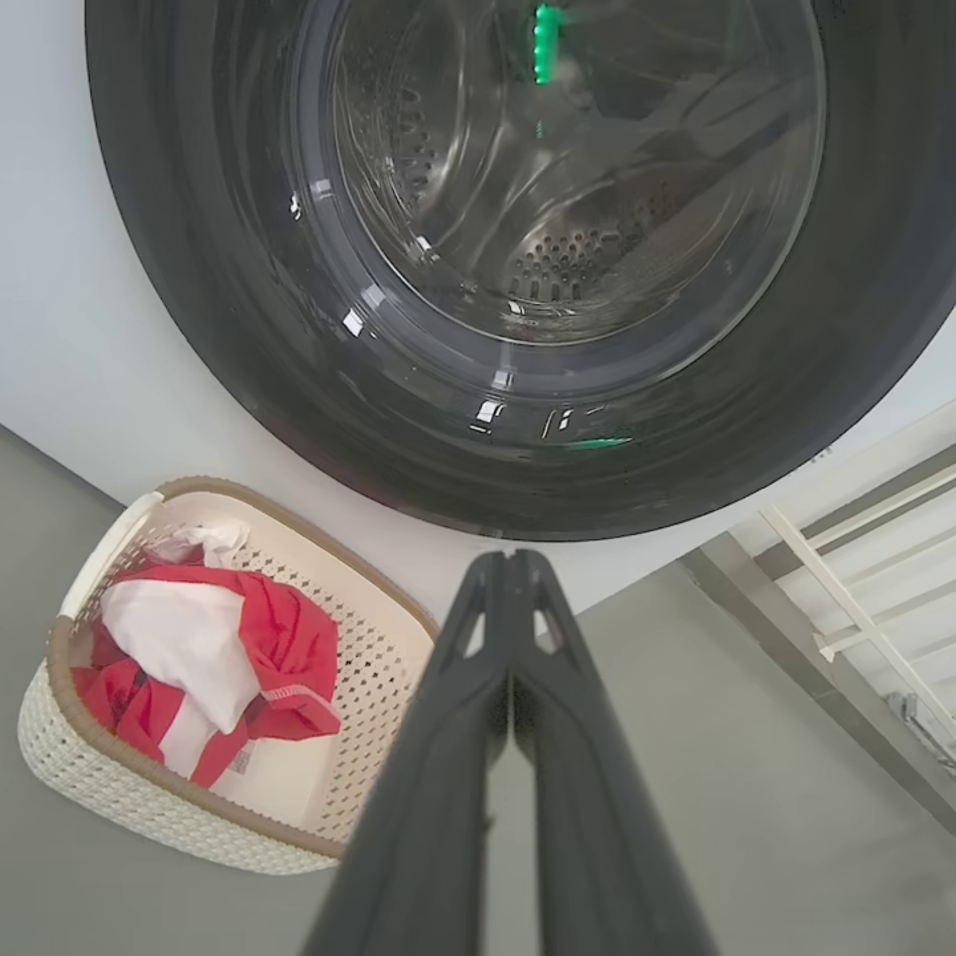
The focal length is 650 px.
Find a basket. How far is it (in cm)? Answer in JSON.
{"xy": [209, 825], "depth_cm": 42.6}
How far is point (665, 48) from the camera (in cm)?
37.8
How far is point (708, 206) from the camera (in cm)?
42.2
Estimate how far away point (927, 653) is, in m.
1.711
